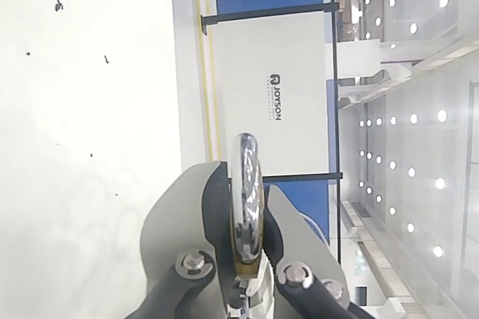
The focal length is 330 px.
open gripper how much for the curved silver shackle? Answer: 11 millimetres wide.
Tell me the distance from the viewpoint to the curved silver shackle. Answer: 107 millimetres or so.
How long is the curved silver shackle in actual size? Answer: Estimated 45 millimetres.
